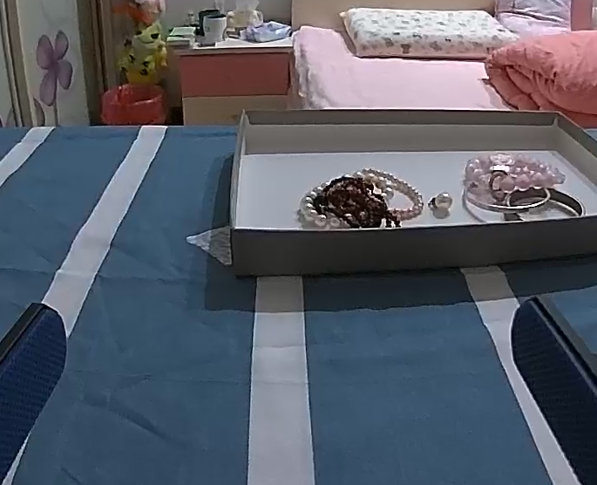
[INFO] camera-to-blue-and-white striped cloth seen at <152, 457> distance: 21.8 cm.
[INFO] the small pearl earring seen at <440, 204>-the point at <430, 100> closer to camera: The small pearl earring seen at <440, 204>.
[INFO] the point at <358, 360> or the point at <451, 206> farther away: The point at <451, 206>.
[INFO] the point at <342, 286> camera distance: 32.5 cm.
